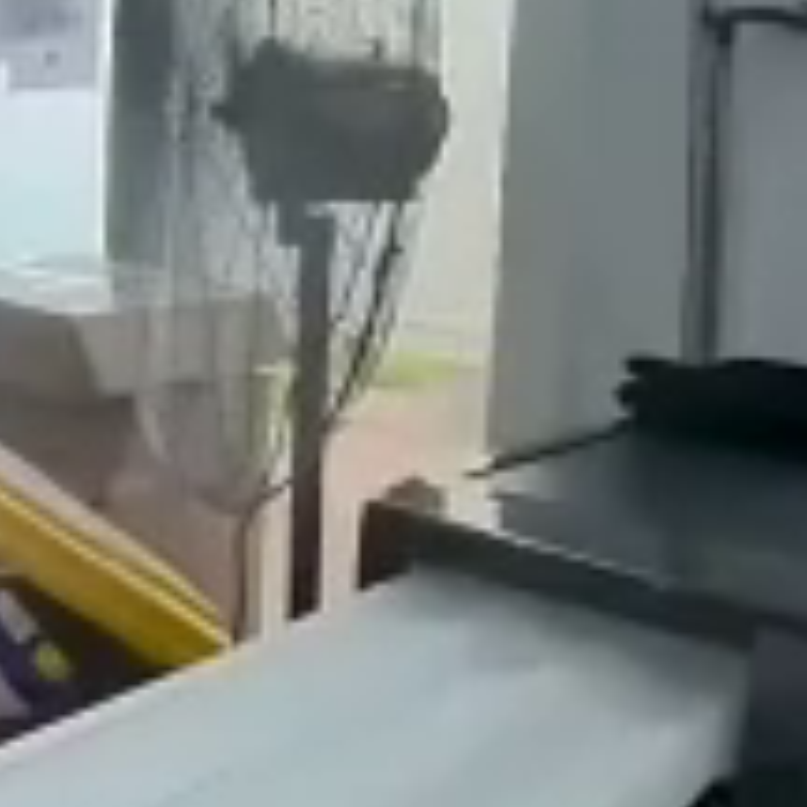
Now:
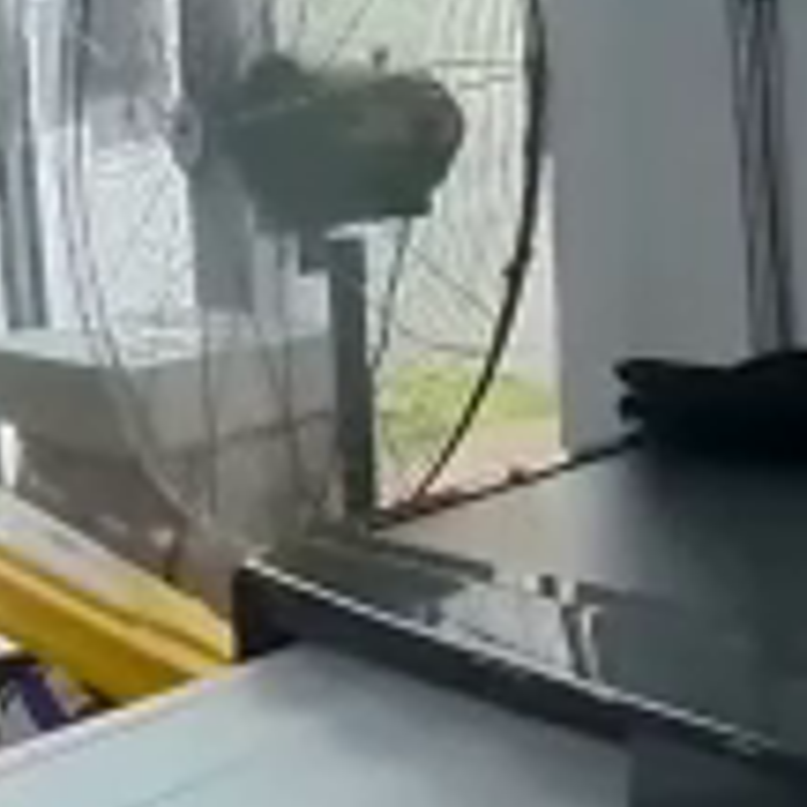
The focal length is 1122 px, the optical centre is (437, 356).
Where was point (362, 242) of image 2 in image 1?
[338, 220]
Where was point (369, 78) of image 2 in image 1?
[358, 66]
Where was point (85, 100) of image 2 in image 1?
[7, 40]
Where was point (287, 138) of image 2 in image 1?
[287, 117]
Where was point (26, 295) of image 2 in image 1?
out of view
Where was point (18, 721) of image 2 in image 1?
out of view
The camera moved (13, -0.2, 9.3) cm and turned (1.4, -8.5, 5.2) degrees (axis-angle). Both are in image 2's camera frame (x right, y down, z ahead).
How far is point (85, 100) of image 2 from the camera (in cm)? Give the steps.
Same point in image 1: (7, 40)
Lens distortion: too large to triangulate
Depth ≈ 242.5 cm
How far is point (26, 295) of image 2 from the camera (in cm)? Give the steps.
Same point in image 1: out of view, so can't triangulate
Depth ≈ 271.3 cm
